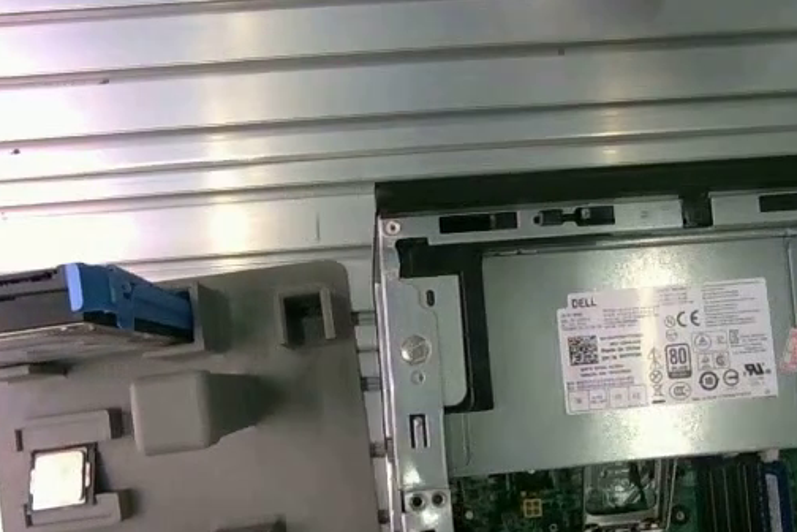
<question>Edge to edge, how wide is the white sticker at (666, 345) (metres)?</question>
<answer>I'd estimate 0.041 metres.</answer>
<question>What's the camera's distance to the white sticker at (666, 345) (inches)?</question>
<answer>Its depth is about 8.8 inches.</answer>
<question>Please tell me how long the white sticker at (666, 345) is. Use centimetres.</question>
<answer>Estimated 7.7 centimetres.</answer>
